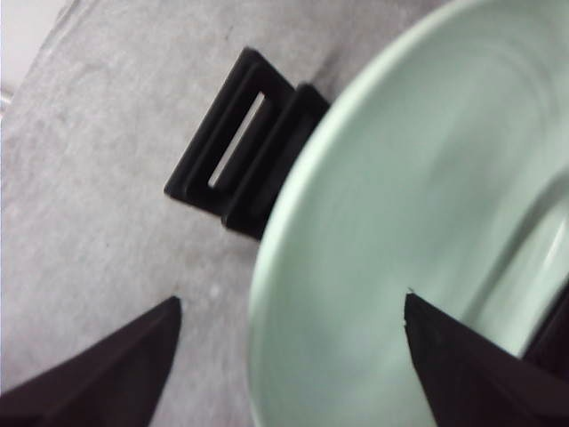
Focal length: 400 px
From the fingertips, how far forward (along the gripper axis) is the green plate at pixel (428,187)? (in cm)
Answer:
4.2
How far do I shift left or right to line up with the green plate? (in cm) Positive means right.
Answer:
5.1
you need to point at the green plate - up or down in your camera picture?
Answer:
up
